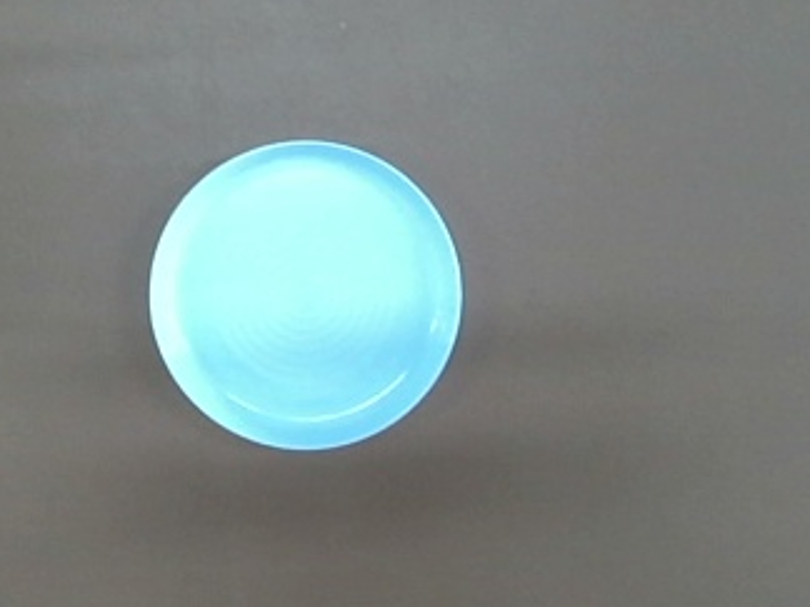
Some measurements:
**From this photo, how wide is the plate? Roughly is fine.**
Something like 18 centimeters.

